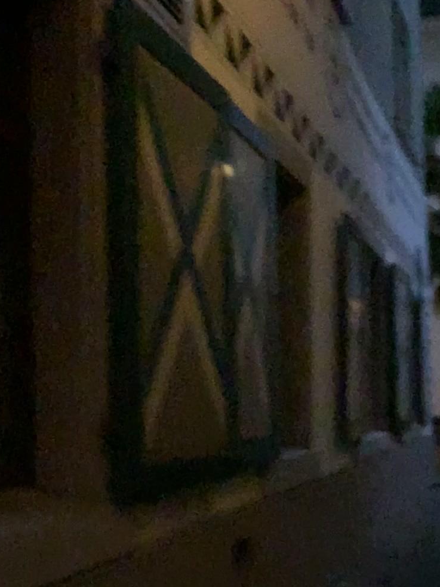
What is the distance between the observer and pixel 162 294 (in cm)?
312

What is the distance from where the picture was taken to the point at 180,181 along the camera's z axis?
3336 millimetres

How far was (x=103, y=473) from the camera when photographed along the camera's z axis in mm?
2787

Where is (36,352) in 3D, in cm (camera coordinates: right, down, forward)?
(-53, 17, 283)

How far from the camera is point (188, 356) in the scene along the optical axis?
10.9 feet

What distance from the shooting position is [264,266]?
173 inches

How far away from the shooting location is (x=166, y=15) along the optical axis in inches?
132

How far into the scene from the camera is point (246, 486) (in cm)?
417

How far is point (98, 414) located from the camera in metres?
2.80

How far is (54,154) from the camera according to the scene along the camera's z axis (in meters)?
2.88

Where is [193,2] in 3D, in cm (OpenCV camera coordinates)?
(-10, -113, 389)
